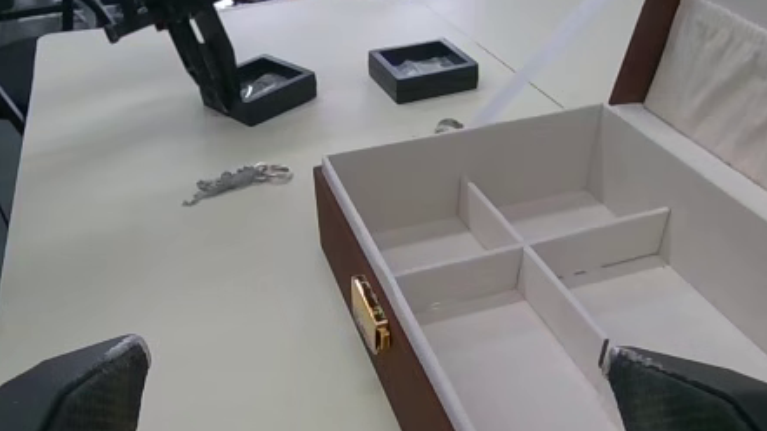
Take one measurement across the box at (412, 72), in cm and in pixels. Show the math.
Actual size ≈ 8.1 cm
Edge pixels: (372, 79), (475, 62)
Apparent size = sqrt((475 - 372)^2 + (79 - 62)^2) = 104 px
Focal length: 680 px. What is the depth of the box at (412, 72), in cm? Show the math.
Depth = focal length * actual size / apparent size = 680 * 8.1 / 104 = 53.0 cm
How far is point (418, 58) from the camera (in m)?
0.57
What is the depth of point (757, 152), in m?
0.31
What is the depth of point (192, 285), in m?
0.36
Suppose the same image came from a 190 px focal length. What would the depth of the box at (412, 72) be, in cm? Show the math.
Depth = focal length * actual size / apparent size = 190 * 8.1 / 104 = 14.8 cm
